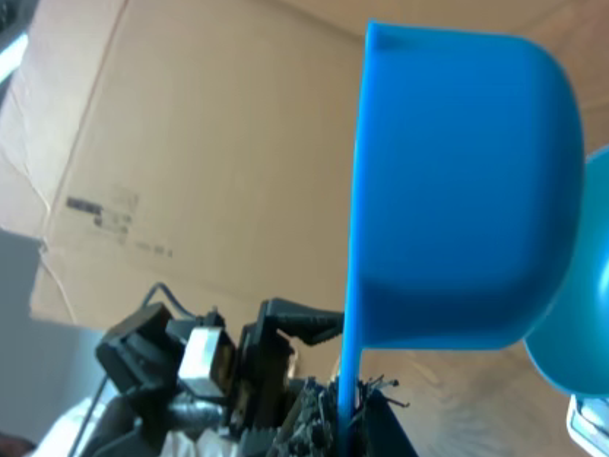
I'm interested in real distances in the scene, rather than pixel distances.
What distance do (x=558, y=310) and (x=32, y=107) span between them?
0.928 meters

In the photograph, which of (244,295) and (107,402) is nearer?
(107,402)

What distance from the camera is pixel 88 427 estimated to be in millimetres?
465

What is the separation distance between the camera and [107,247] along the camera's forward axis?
962 mm

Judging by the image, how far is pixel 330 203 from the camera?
1.039 m

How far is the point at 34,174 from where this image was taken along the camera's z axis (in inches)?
36.39

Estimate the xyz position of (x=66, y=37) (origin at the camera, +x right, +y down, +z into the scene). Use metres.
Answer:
(-0.424, -0.344, 0.903)

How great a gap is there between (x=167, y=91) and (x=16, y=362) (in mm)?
2880

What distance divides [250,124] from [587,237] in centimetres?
74.6

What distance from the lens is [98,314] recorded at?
0.977m

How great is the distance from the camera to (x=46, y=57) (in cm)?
90.3

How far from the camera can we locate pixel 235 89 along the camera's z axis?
968 millimetres

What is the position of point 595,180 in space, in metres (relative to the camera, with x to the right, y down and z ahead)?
(0.209, -0.035, 0.319)

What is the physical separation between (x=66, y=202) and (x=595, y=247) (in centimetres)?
89.6

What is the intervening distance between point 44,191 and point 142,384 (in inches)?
24.88

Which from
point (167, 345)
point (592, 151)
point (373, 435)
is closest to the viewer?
point (373, 435)

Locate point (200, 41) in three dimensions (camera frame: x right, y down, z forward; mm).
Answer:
(-196, -360, 943)

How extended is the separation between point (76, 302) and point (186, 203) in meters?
0.283

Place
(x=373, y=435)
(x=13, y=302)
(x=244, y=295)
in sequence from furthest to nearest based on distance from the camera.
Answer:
1. (x=13, y=302)
2. (x=244, y=295)
3. (x=373, y=435)

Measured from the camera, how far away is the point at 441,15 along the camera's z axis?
0.751 metres

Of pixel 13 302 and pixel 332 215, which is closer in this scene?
pixel 332 215

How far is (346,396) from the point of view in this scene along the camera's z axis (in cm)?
8.3
